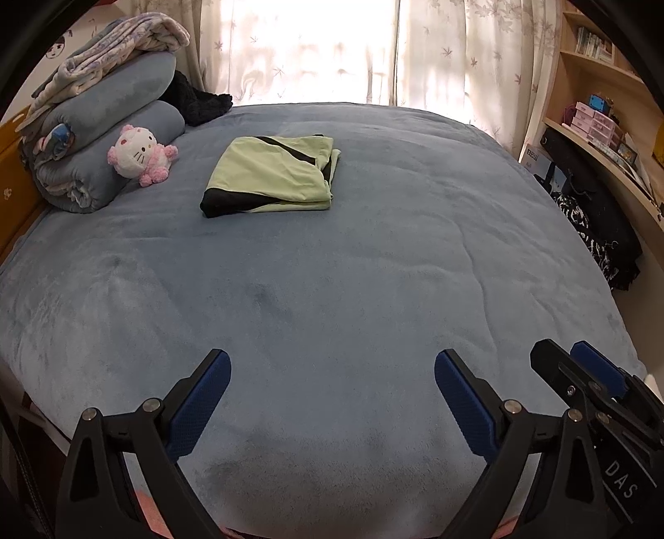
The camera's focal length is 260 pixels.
(1) Give me the depth of the pink plush cat at (x=139, y=154).
Solution: 18.7 inches
(2) The pink plush cat at (x=139, y=154) from the blue bed at (x=332, y=290), distance?
Solution: 25.0 inches
(3) Find which of the surface at (x=513, y=379) and the surface at (x=508, y=292) lies farther from the camera.
Solution: the surface at (x=508, y=292)
(4) Tell which is farther away: the blue bed at (x=332, y=290) or the surface at (x=253, y=96).
Solution: the surface at (x=253, y=96)
(5) Give me the range from the camera to the surface at (x=196, y=214).
Solution: 17.8 inches
(6) I'd like to know the distance between the surface at (x=499, y=280) and the surface at (x=253, y=96).
Solution: 52.9 inches
